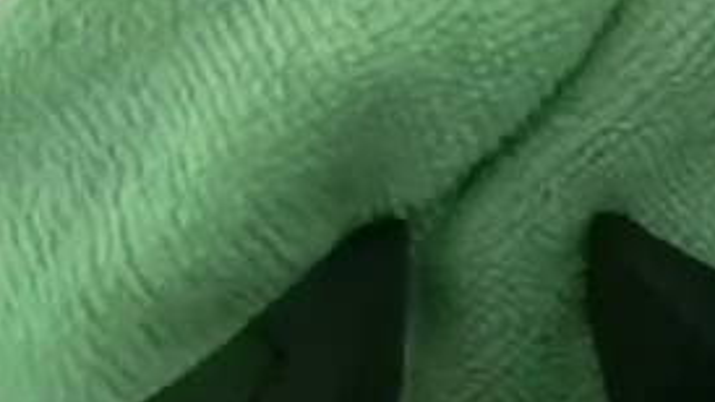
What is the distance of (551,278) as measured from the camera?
3.84 inches

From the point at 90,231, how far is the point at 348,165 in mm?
30

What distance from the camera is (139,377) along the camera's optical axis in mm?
98

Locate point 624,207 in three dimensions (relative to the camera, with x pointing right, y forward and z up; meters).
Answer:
(0.031, 0.097, -0.001)

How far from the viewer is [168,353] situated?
98mm

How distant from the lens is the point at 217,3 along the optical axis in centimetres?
9.4

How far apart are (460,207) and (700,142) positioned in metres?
0.029

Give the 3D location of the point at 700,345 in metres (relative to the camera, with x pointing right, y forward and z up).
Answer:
(0.030, 0.072, -0.012)

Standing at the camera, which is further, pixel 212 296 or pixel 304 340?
pixel 212 296

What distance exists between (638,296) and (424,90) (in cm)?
3.1

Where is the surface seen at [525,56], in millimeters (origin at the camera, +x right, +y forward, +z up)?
(19, 91, 16)

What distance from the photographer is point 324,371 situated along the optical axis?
2.70 inches

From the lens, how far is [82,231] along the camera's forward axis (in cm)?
9.8

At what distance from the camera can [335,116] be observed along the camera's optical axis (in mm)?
91

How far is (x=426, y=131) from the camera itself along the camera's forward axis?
9.3 centimetres

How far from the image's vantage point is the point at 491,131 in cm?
9.4

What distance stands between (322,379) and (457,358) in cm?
3.5

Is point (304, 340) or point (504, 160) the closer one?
point (304, 340)

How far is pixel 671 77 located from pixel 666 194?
0.014 meters
